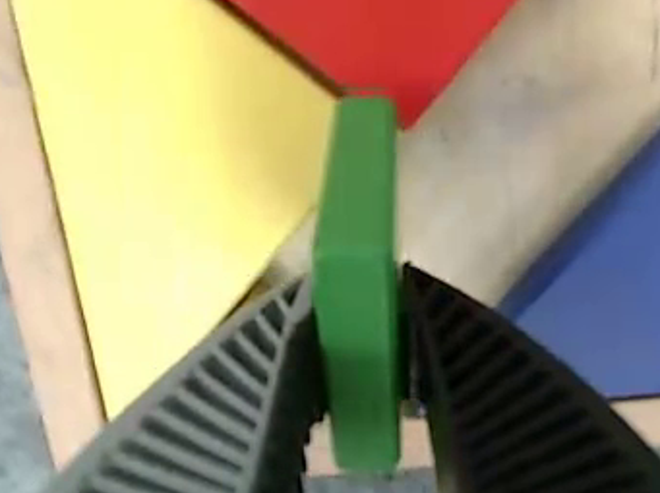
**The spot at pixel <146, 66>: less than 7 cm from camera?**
no

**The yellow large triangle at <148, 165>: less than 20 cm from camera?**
yes

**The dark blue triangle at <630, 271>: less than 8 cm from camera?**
no

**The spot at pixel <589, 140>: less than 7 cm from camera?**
no

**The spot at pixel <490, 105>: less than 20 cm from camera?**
yes

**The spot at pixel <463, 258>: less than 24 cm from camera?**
yes

